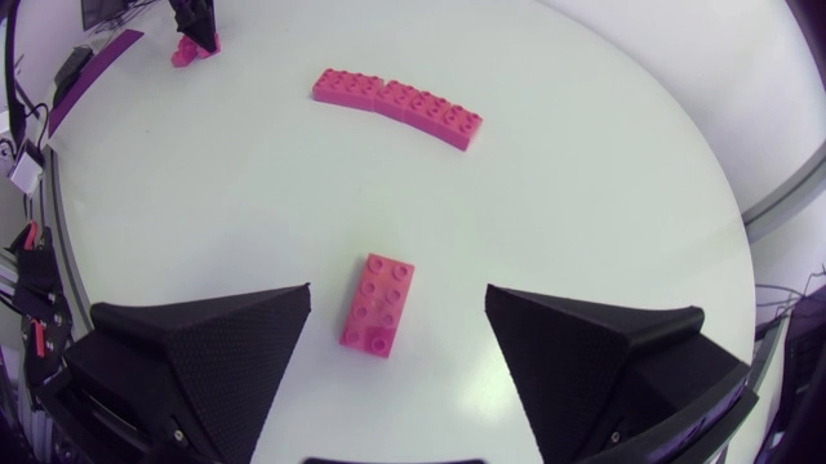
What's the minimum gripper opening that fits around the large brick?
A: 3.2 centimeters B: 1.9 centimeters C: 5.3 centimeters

A

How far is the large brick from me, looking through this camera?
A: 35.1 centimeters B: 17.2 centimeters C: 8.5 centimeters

B

